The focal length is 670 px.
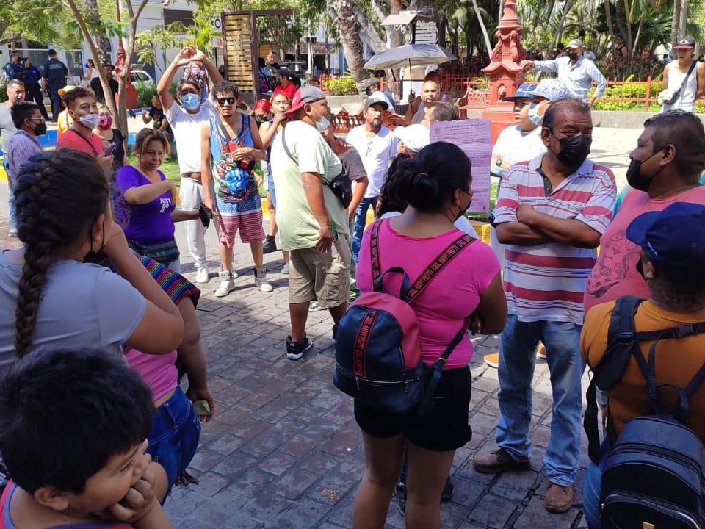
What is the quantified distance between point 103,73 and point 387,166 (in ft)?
23.9

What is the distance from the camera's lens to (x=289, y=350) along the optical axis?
512 cm

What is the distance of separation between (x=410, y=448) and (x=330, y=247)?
2.56 metres

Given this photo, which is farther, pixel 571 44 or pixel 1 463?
pixel 571 44

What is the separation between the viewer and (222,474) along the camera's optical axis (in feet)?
12.0

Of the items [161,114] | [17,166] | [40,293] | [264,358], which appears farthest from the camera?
[161,114]

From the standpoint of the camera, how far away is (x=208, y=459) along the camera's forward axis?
3819 mm

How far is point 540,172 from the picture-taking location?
3225 mm

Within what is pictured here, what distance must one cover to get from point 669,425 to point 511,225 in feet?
4.87

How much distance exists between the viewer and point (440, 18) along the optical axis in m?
28.8

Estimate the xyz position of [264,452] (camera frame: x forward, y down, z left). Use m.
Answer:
(3.89, 1.09, 0.51)

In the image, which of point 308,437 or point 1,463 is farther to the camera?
point 308,437

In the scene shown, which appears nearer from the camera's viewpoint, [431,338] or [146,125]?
[431,338]

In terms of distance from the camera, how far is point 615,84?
22.0 metres

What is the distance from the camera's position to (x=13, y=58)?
76.3 ft

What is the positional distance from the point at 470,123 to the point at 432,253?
2.25 metres

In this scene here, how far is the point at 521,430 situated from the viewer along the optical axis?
141 inches

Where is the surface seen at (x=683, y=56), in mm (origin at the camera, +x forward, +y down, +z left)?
(8518, -2609, -4142)

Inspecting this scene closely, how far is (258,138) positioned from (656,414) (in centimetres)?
503

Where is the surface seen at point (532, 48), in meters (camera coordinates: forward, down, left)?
(32.43, -10.35, -8.65)

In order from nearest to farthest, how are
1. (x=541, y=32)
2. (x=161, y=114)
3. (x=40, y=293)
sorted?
(x=40, y=293)
(x=161, y=114)
(x=541, y=32)

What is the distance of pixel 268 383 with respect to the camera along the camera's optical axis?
476cm

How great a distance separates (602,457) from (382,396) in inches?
29.0
